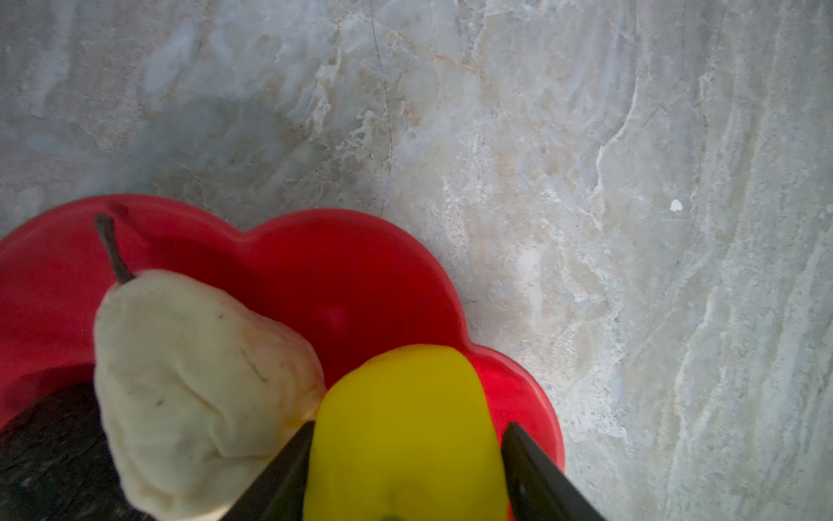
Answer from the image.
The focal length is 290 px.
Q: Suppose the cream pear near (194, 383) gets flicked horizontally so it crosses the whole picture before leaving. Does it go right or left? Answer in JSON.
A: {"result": "right"}
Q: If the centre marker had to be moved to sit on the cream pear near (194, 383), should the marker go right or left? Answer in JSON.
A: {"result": "left"}
